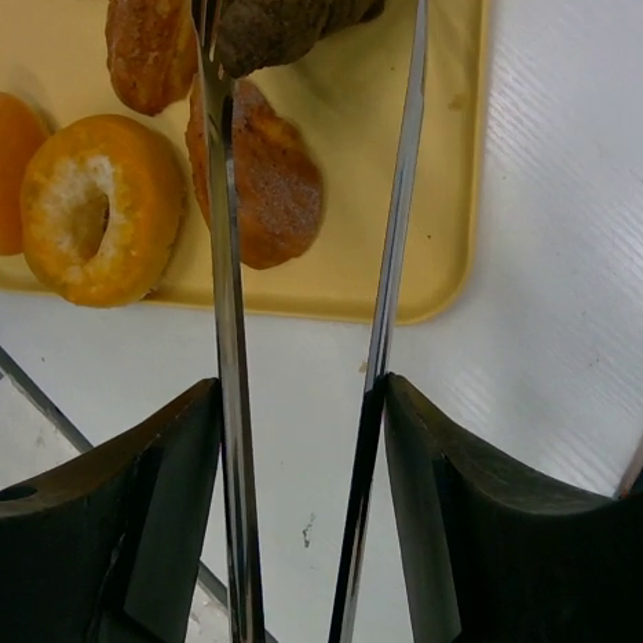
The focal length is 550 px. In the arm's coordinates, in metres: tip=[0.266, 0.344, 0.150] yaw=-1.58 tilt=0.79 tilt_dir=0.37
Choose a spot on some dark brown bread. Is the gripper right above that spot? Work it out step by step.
Dark brown bread: pixel (274, 22)
Going straight down, the gripper lands at: (399, 321)
Error right in the picture ≈ -0.030 m
Error up in the picture ≈ 0.115 m
Picture right, in the arm's axes = (cos(yaw), sin(yaw)) = (cos(-1.58), sin(-1.58)) = (-0.009, -1.000)
Picture up, in the arm's axes = (-sin(yaw), cos(yaw)) = (1.000, -0.009)
Move = error right × picture right + error up × picture up = -0.030 × (-0.009, -1.000) + 0.115 × (1.000, -0.009) = (0.115, 0.029) m
Target = tip + move = (0.266, 0.344) + (0.115, 0.029) = (0.381, 0.373) m
Distance to move = √(0.115² + 0.029²) = 0.119 m
Lined up (within 0.02 m)? 0.119 ≥ 0.02, so no
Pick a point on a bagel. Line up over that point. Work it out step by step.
Bagel: pixel (103, 185)
Going straight down, the gripper lands at: (399, 321)
Error right in the picture ≈ -0.136 m
Error up in the picture ≈ 0.066 m
Picture right, in the arm's axes = (cos(yaw), sin(yaw)) = (cos(-1.58), sin(-1.58)) = (-0.009, -1.000)
Picture up, in the arm's axes = (-sin(yaw), cos(yaw)) = (1.000, -0.009)
Move = error right × picture right + error up × picture up = -0.136 × (-0.009, -1.000) + 0.066 × (1.000, -0.009) = (0.067, 0.135) m
Target = tip + move = (0.266, 0.344) + (0.067, 0.135) = (0.333, 0.479) m
Distance to move = √(0.067² + 0.135²) = 0.151 m
Lined up to begin with (within 0.02 m)? 0.151 ≥ 0.02, so no
